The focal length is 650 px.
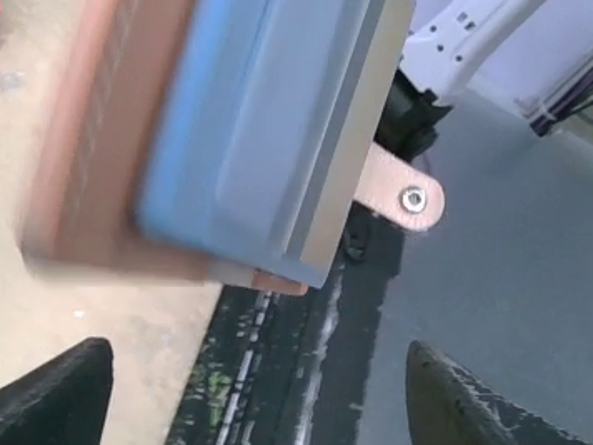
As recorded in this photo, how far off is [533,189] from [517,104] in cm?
15.0

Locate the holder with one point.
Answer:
[257,59]

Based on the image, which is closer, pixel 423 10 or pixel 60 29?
pixel 60 29

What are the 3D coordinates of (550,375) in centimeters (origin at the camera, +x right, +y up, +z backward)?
(26.9, -16.2, -67.7)

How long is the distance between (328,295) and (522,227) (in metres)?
0.313

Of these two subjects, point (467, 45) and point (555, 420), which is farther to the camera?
point (555, 420)

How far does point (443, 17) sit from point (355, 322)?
0.279m

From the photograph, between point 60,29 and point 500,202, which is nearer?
point 60,29

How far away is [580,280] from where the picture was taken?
2.568ft

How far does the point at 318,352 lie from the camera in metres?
0.565

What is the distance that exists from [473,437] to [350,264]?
0.541 meters

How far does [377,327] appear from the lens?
0.608 metres

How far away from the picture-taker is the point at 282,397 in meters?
0.529

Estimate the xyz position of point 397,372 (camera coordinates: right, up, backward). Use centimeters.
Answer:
(9.2, -13.7, -58.9)

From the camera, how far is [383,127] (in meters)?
0.599

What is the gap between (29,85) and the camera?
0.585m

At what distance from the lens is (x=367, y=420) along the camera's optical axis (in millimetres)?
550

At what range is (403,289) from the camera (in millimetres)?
647
